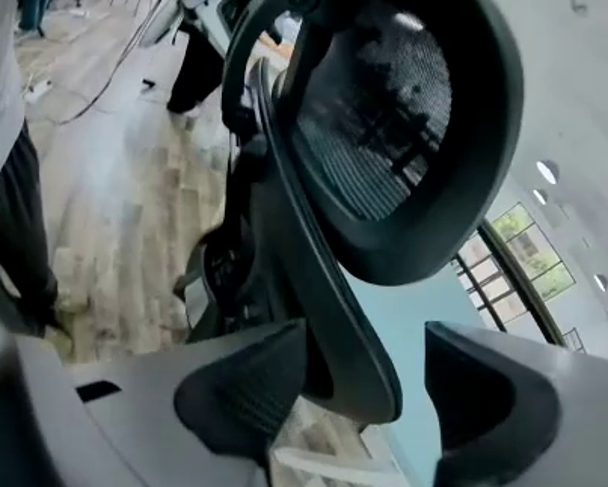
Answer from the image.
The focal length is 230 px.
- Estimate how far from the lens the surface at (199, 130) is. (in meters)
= 1.89
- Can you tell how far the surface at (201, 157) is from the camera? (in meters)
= 1.75
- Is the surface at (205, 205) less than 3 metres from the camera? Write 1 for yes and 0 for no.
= 1
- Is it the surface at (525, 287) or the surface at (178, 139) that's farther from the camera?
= surface at (178, 139)
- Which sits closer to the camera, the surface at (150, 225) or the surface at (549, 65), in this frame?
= surface at (150, 225)
